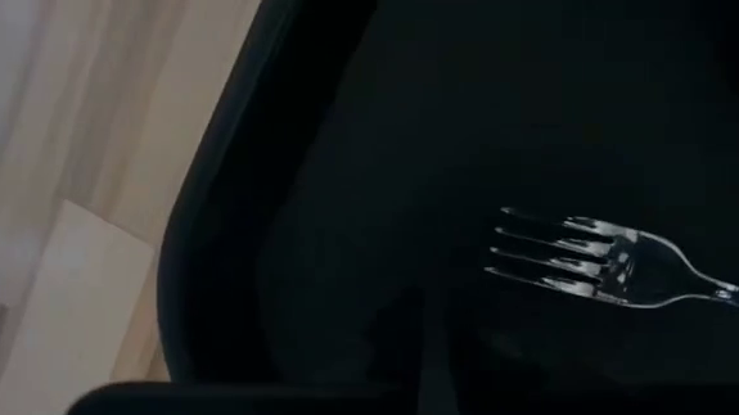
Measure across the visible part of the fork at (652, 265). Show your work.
Real size ≈ 2.1 cm
Edge pixels: (642, 307), (659, 237)
Apparent size = sqrt((659 - 642)^2 + (307 - 237)^2) = 72 px
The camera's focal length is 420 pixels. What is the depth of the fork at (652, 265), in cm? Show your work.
Depth = focal length * real size / apparent size = 420 * 2.1 / 72 = 12.2 cm
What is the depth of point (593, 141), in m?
0.123
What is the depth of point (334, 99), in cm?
13.5
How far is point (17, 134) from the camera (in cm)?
14.4
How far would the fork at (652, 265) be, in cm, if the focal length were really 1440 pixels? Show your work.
Depth = focal length * real size / apparent size = 1440 * 2.1 / 72 = 42.0 cm
